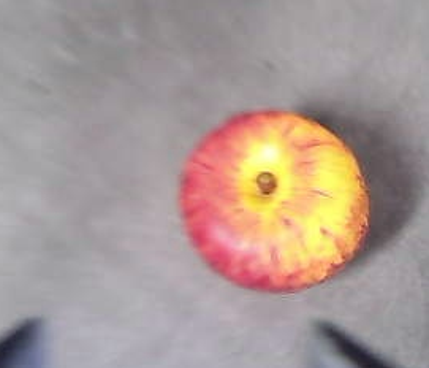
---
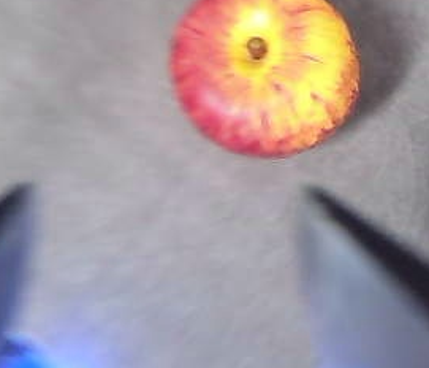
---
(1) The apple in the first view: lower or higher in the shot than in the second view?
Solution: Lower.
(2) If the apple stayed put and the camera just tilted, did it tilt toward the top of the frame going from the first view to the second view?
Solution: No.
